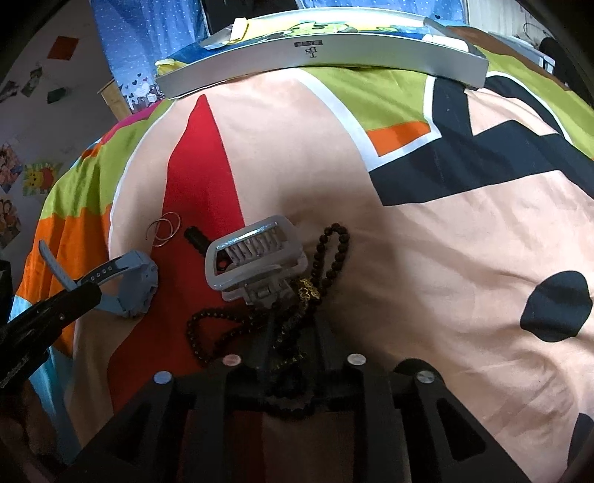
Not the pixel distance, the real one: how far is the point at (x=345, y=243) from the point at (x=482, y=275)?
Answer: 9.7 centimetres
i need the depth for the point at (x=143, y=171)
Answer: 19.4 centimetres
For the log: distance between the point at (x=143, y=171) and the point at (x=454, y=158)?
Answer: 28.6 centimetres
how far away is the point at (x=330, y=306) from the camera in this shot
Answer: 12.8 centimetres
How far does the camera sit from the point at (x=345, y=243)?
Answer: 13.7 centimetres
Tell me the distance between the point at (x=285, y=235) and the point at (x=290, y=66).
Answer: 16.4 centimetres
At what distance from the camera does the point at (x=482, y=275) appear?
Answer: 11.0 centimetres
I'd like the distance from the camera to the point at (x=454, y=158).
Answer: 12.1 centimetres
